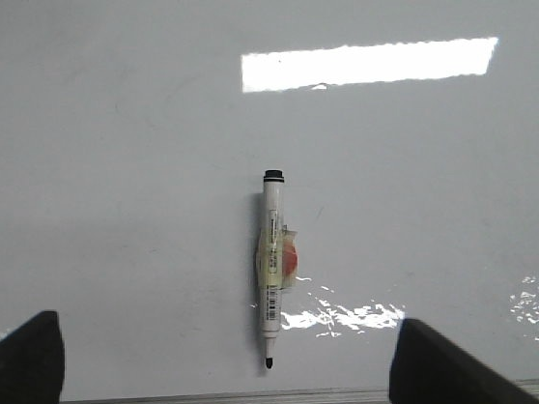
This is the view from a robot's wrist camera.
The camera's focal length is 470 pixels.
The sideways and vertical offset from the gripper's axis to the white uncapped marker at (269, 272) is 30 mm to the right and 82 mm down.
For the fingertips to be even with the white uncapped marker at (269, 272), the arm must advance 195 mm.
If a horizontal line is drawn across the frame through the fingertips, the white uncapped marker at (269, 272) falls above it.
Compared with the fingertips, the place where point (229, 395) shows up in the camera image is lower.
